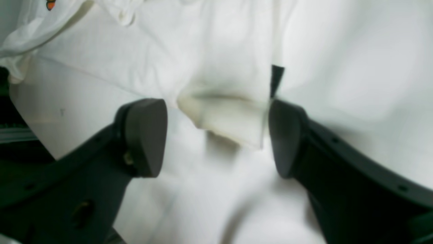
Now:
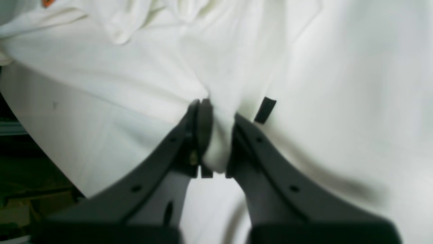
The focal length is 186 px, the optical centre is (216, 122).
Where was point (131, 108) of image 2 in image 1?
hidden
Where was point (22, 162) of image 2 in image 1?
[36, 166]
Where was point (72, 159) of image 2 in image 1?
hidden
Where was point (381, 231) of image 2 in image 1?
on the gripper
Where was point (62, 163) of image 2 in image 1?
hidden
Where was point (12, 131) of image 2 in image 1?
[25, 137]
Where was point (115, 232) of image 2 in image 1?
on the gripper
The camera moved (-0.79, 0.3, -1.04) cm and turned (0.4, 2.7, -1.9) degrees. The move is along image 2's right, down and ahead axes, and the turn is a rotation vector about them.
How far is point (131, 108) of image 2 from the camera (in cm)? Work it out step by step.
Match in image 1: hidden, so can't triangulate
Depth by eye ≈ 19.8 cm
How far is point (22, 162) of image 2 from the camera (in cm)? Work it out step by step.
Match in image 1: (36, 166)
Lens distortion: too large to triangulate
Depth by eye ≈ 78.1 cm
